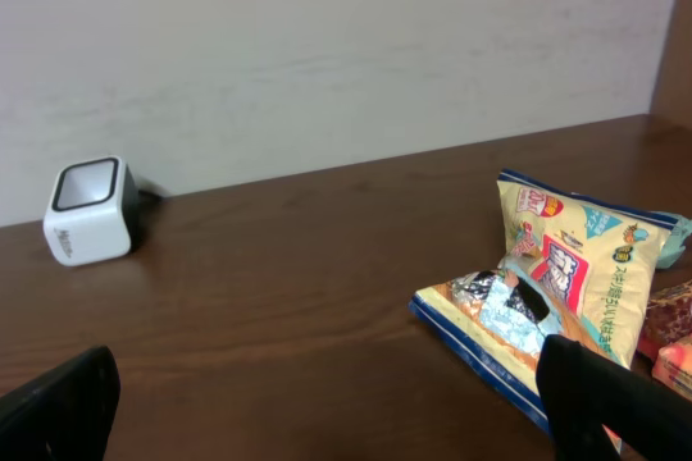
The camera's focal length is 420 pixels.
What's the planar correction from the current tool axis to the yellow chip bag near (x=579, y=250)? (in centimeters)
19.9 cm right, 7.6 cm down.
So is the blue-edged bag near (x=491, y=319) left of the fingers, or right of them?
Right.
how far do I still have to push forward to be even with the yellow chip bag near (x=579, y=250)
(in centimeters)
21.2 cm.
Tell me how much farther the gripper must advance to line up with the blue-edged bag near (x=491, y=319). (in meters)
0.134 m.
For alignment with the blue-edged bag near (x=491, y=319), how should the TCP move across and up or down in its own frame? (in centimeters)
10.3 cm right, 8.3 cm down.
